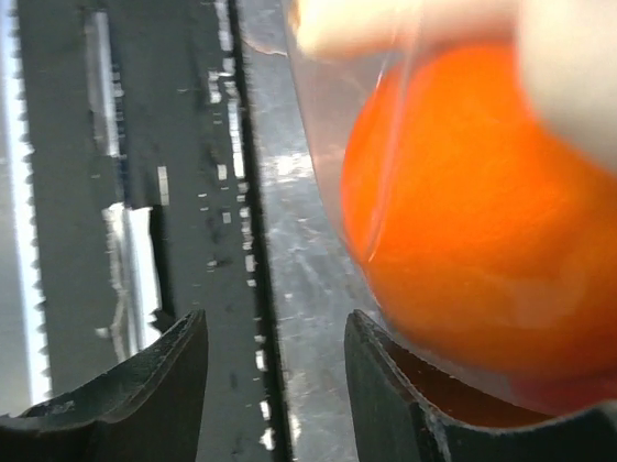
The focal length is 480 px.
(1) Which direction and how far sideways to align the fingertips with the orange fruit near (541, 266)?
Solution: 56 mm right.
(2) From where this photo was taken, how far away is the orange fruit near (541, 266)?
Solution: ~99 mm.
